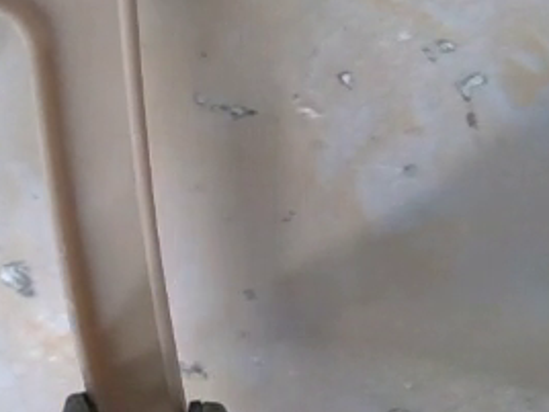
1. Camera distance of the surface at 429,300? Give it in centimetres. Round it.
15 cm.
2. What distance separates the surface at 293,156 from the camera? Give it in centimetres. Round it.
15 cm.
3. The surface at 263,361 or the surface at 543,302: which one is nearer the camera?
The surface at 543,302.
